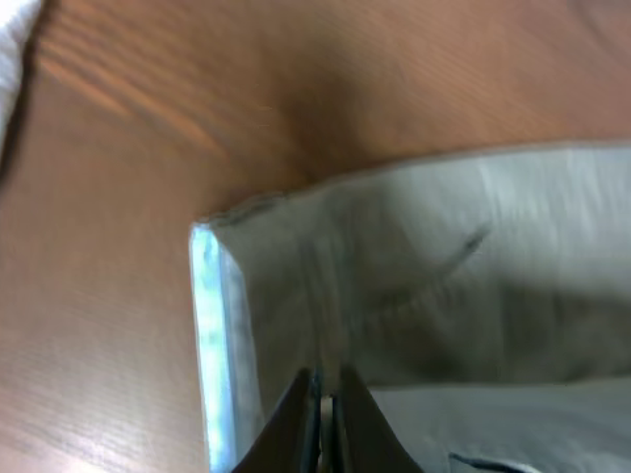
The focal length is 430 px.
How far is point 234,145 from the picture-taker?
10.15 inches

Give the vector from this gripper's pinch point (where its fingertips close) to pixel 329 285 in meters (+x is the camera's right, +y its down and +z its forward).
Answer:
(0.009, -0.004, 0.166)

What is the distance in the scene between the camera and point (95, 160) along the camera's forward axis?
236 mm

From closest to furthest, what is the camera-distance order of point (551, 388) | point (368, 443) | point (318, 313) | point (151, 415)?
1. point (368, 443)
2. point (151, 415)
3. point (318, 313)
4. point (551, 388)

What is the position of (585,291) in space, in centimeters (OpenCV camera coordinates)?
(19.8, 4.0, 31.0)

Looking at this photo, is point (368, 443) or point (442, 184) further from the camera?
point (442, 184)

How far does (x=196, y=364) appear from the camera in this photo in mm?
234

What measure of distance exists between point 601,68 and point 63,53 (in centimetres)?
39.3

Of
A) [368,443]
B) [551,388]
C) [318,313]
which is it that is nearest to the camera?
[368,443]

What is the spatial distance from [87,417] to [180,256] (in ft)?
0.308

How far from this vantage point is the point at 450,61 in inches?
12.13

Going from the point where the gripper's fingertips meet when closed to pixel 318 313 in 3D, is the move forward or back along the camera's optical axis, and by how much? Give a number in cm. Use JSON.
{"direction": "forward", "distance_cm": 16.2}

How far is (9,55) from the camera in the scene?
209 mm

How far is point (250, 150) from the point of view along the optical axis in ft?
0.852

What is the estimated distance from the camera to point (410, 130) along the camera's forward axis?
0.291 meters

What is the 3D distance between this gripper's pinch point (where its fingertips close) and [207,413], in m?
0.161

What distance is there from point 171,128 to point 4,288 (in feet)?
0.398

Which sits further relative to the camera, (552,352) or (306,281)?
(552,352)

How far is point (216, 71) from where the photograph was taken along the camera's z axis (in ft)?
0.860

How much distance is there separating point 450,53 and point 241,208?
192 mm

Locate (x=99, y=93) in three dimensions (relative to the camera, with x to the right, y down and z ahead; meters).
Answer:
(-0.123, -0.081, 0.242)

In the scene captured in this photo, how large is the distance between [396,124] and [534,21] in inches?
6.25

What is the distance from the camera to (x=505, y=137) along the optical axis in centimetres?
31.0

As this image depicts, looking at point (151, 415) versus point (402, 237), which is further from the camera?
point (402, 237)

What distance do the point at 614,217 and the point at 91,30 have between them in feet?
1.260

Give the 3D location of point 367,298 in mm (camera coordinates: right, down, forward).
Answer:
(32, 39, 267)

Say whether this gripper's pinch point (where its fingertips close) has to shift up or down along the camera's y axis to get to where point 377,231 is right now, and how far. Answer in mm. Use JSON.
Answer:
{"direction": "up", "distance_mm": 37}
